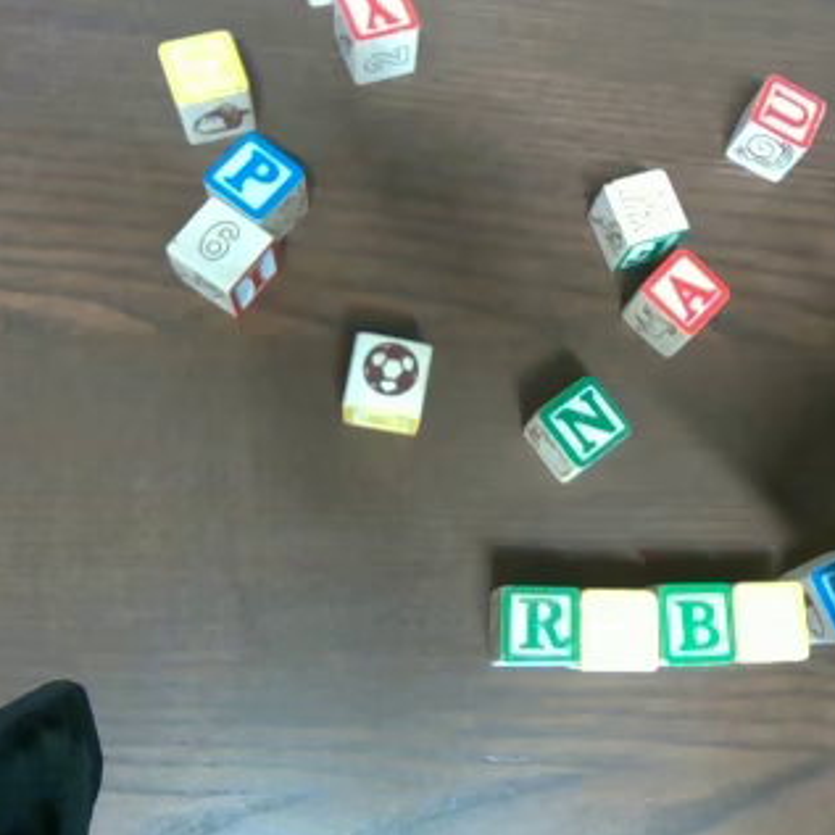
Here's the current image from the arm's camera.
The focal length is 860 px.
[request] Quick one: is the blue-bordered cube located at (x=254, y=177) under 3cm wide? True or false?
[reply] False
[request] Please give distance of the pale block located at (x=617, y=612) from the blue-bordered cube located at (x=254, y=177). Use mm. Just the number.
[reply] 221
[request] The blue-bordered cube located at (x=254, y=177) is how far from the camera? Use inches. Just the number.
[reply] 13.4
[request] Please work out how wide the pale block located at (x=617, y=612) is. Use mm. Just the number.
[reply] 29
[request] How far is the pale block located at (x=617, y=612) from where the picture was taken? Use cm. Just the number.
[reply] 32.2
